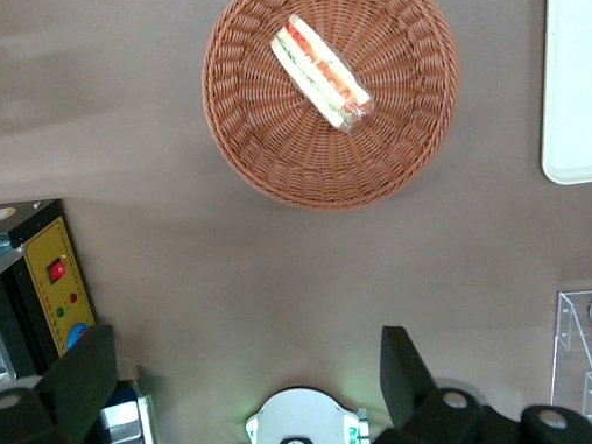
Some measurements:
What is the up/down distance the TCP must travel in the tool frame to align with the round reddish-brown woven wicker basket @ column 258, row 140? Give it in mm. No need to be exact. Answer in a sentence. To line the gripper up with the round reddish-brown woven wicker basket in its own frame, it must move 42 mm up.
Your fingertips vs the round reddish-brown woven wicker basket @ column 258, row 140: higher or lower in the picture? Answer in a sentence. The fingertips are lower in the picture.
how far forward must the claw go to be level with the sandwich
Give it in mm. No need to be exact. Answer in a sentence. Depth-wise, along the approach, the sandwich lies in front of the fingers by 333 mm.
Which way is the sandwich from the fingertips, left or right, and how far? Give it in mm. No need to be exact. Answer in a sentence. The lateral move that lines the hand up with the sandwich is 50 mm right.
